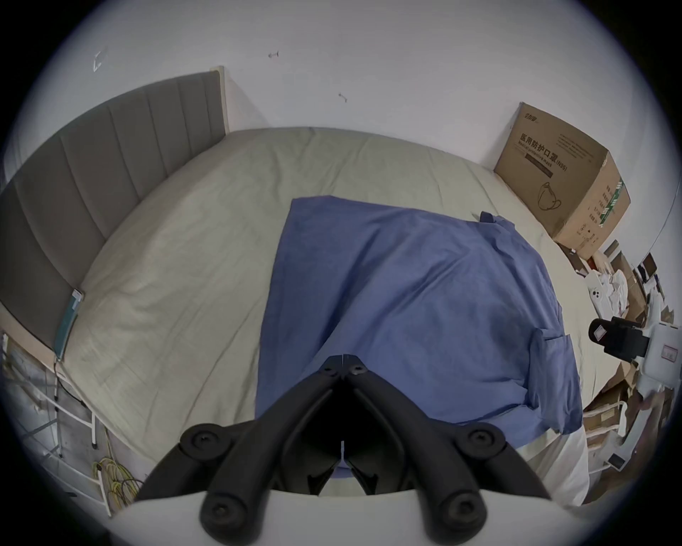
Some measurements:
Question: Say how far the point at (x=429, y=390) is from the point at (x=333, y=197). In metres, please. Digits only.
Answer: 0.374

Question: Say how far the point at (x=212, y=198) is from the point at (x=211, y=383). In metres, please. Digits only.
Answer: 0.378

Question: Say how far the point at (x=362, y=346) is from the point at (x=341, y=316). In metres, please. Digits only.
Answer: 0.045

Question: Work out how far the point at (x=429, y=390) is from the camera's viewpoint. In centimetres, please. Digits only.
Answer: 19.2

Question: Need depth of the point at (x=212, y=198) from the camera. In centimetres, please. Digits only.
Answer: 37.1

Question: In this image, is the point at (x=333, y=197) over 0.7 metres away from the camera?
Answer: Nope.

